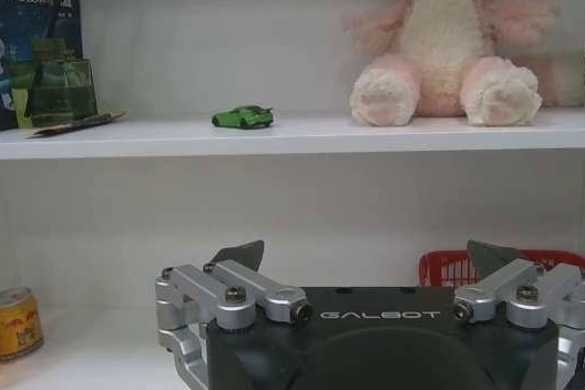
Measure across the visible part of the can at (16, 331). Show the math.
Physical size ≈ 9.8 cm
Edges: (6, 290), (23, 355)
Apparent size = √((23 - 6)² + (355 - 290)²) = 67 px
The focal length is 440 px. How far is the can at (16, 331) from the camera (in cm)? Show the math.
Distance = focal length × physical size / apparent size = 440 × 9.8 / 67 = 64.4 cm
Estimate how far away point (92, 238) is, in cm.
75.2
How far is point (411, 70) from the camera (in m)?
0.485
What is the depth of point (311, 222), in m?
0.710
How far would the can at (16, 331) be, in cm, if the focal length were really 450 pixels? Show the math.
Distance = focal length × physical size / apparent size = 450 × 9.8 / 67 = 65.8 cm
